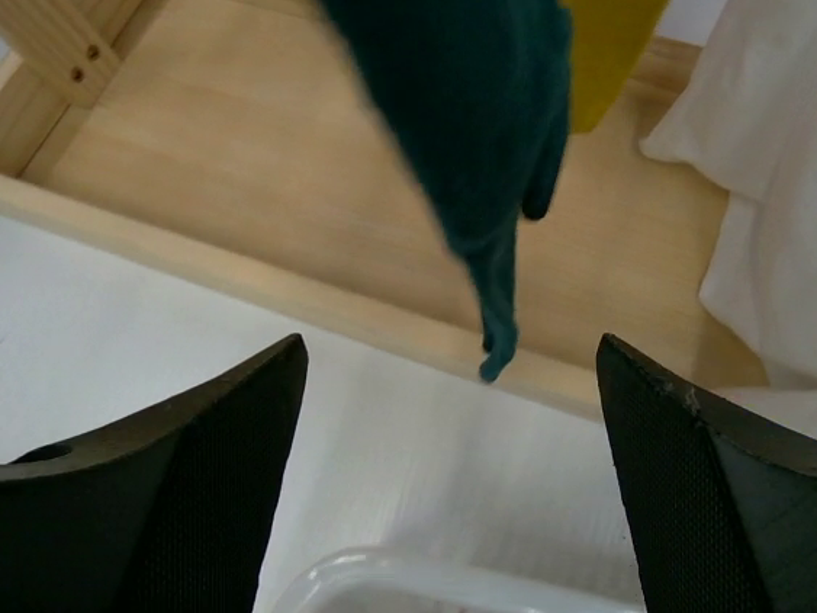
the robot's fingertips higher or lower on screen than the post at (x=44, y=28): lower
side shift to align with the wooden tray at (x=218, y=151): 169 millimetres to the left
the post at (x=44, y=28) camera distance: 365 millimetres
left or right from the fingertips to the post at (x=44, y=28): left
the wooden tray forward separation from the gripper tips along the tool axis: 240 millimetres
